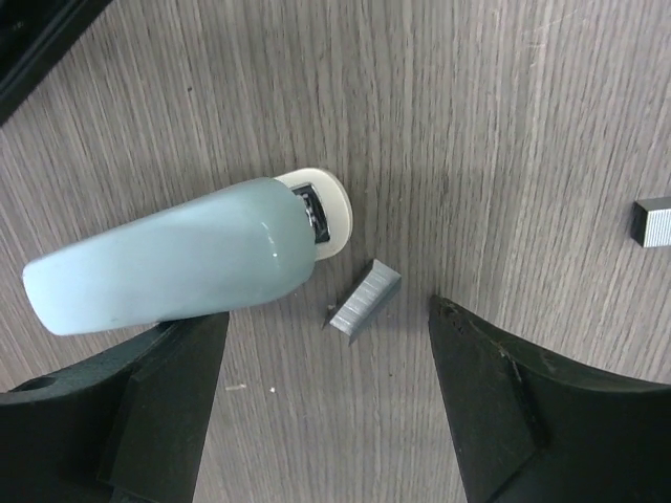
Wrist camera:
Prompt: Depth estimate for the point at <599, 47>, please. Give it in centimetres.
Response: 10.8cm

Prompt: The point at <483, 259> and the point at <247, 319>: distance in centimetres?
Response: 9.5cm

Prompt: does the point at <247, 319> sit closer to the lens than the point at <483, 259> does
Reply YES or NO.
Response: NO

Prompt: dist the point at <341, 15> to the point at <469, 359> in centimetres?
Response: 10.0cm

